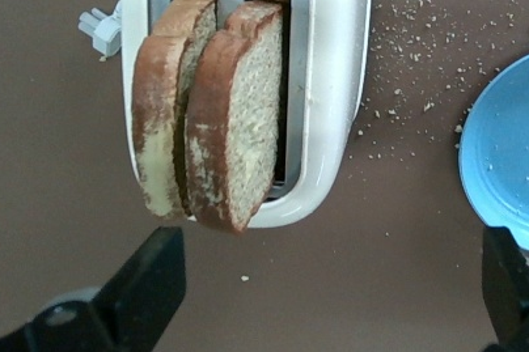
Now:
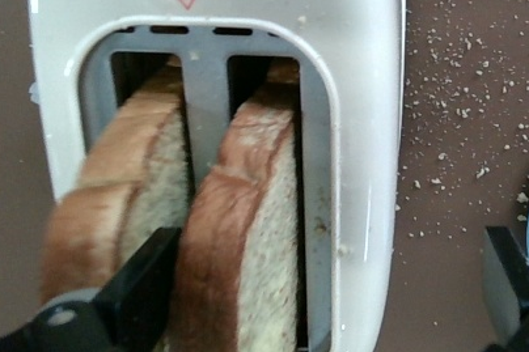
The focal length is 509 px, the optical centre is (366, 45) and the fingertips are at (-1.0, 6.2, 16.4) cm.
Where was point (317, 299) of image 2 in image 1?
[293, 143]
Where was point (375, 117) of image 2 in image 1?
[339, 10]
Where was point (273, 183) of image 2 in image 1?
[259, 45]
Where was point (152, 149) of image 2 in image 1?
[197, 23]
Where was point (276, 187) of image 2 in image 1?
[261, 48]
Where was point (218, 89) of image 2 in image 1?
out of view
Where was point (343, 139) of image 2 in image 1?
[317, 22]
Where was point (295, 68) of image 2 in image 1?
out of view
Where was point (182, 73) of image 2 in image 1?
out of view
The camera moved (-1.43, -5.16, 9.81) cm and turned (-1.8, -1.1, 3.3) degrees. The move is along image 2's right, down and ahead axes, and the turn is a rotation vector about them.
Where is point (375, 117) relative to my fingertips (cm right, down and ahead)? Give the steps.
Match in image 1: (339, 10)
Lens distortion: small
Without the rotation = (339, 10) rotated by (1.8, 1.1, -3.3) degrees = (346, -5)
Disparity in y = -5 - 117 = -122 px
Pixels from centre = -5 - 45 = -50 px
Depth = (focal length × move down - pixels from centre × move ahead) / disparity = (509 × (-5.16) - (-50) × 9.81) / (-122) = (-2626.44 - (-490.5)) / (-122) = -2135.94 / (-122) = 17.5 cm
Right of the camera = (x - centre x) × depth / focal length = (375 - 366) × 17.5 / 509 = 0.3 cm
Down from the camera = (y - centre y) × depth / focal length = (117 - 45) × 17.5 / 509 = 2.5 cm
From the fingertips = (right, down, depth) - fingertips = (0.3, 2.5, 17.5) - (-1.0, 6.2, 16.4) = (1.3, -3.7, 1.1) cm
Between the fingers? no
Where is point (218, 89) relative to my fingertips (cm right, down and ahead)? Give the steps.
Match in image 1: out of view, so can't triangulate
Depth ≈ 17.6 cm
Right of the camera = (x - centre x) × depth / focal length = (218 - 366) × 17.6 / 509 = -5.1 cm
Down from the camera = (y - centre y) × depth / focal length = (89 - 45) × 17.6 / 509 = 1.5 cm
From the fingertips = (right, down, depth) - fingertips = (-5.1, 1.5, 17.6) - (-1.0, 6.2, 16.4) = (-4.1, -4.7, 1.2) cm
Between the fingers? no
